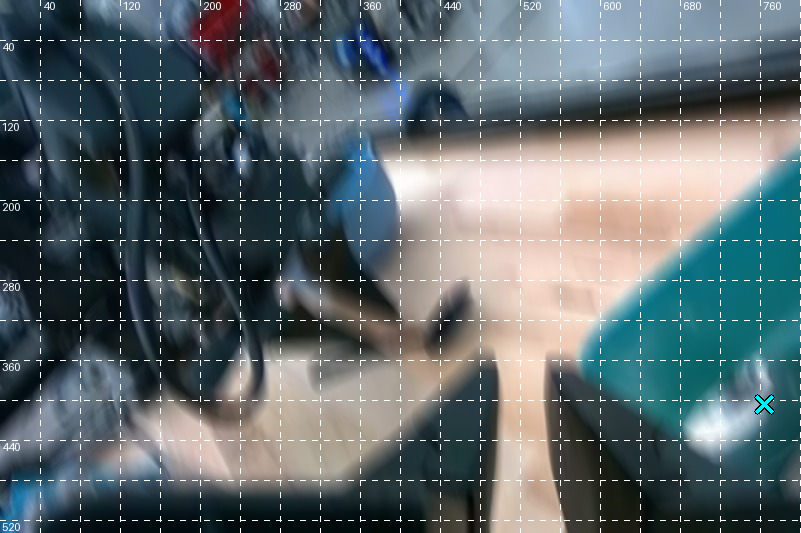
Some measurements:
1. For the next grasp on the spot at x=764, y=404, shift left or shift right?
Right
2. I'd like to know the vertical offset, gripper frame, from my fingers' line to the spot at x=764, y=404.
Down: 3.8 centimetres
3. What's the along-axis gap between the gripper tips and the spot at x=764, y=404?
5.1 centimetres
